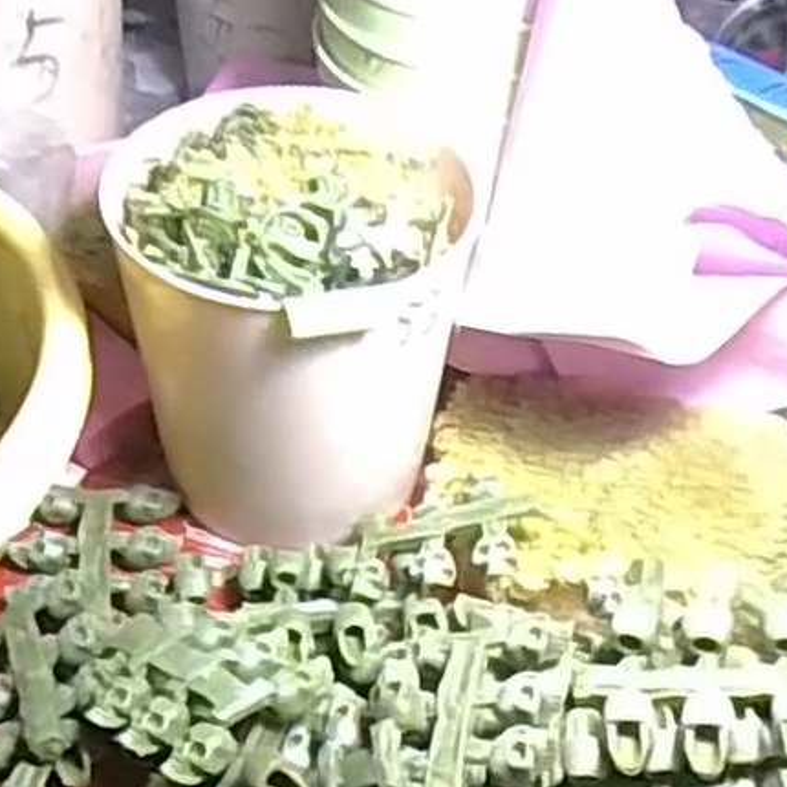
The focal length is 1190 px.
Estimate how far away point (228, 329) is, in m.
0.354
